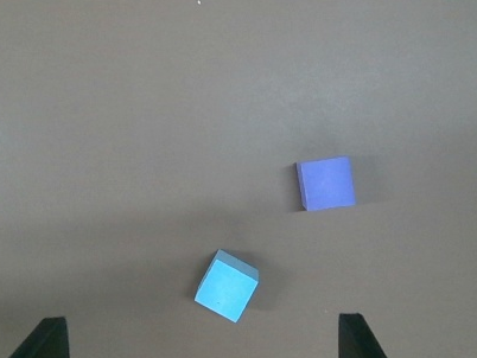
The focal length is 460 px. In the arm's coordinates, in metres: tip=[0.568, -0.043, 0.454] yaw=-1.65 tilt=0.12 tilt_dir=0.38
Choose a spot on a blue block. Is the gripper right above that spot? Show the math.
Blue block: pixel (229, 281)
Going straight down, the gripper lands at: (242, 198)
Gap right in the image ≈ -0.014 m
Gap up in the image ≈ -0.096 m
Image right, in the arm's axes = (cos(yaw), sin(yaw)) = (cos(-1.65), sin(-1.65)) = (-0.079, -0.997)
Image up, in the arm's axes = (-sin(yaw), cos(yaw)) = (0.997, -0.079)
Move = gap right × image right + gap up × image up = -0.014 × (-0.079, -0.997) + (-0.096) × (0.997, -0.079) = (-0.095, 0.022) m
New position = tip + move = (0.568, -0.043) + (-0.095, 0.022) = (0.473, -0.021) m
Distance to move = √((-0.095)² + 0.022²) = 0.098 m
Lined up (within 0.02 m)? 0.098 ≥ 0.02, so no
